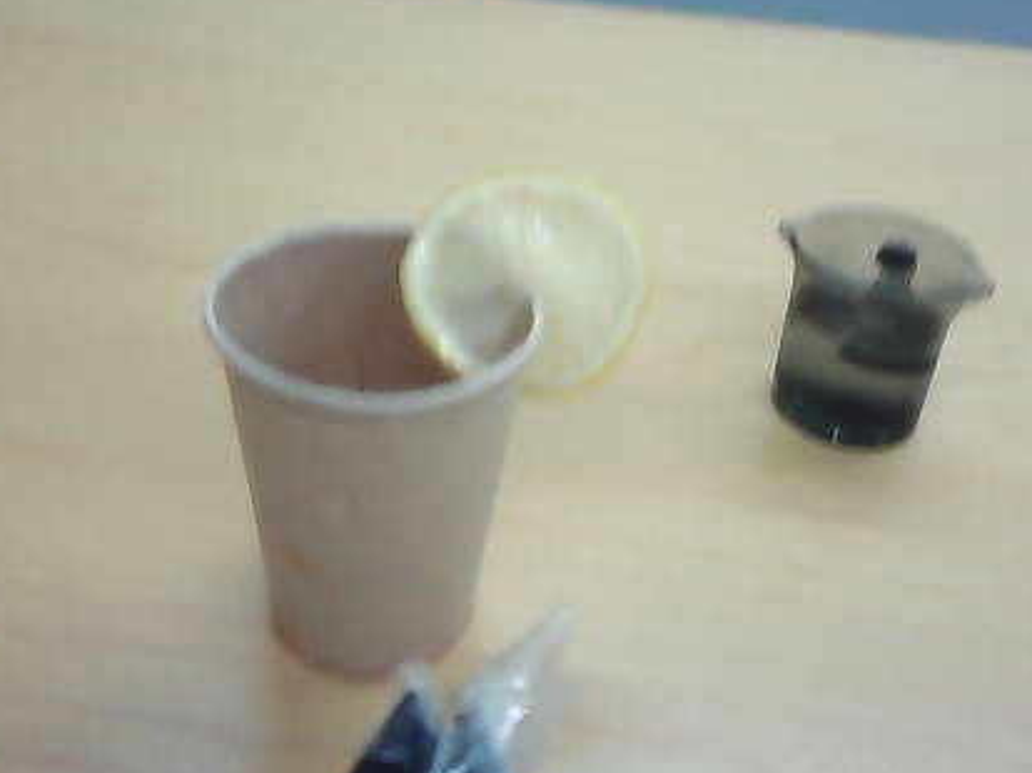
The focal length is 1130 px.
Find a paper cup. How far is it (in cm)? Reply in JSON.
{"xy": [370, 447], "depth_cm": 24.1}
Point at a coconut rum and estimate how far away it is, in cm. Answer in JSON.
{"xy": [853, 405], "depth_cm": 36.4}
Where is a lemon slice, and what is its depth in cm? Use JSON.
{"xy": [529, 285], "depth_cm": 26.8}
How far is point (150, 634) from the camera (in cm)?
28.8
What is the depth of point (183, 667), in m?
0.280
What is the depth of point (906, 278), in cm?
35.7
